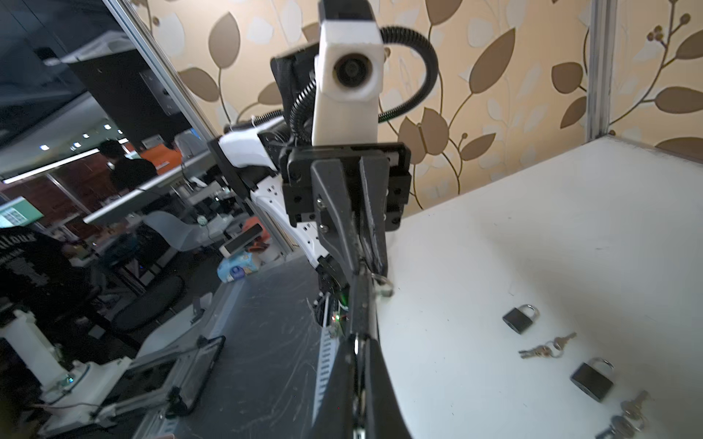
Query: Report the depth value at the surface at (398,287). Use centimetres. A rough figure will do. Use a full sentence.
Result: The z-distance from the camera to the surface at (398,287) is 57cm.
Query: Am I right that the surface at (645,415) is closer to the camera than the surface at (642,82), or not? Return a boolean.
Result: True
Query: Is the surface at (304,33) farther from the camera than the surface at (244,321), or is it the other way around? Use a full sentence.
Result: In terms of distance to the camera, between the surface at (304,33) and the surface at (244,321) the larger belongs to the surface at (244,321).
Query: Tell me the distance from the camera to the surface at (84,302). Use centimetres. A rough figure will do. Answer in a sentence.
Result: The distance from the camera to the surface at (84,302) comes out to 194cm.
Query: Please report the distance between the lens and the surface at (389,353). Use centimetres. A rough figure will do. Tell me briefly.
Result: The surface at (389,353) sits 46cm from the camera.
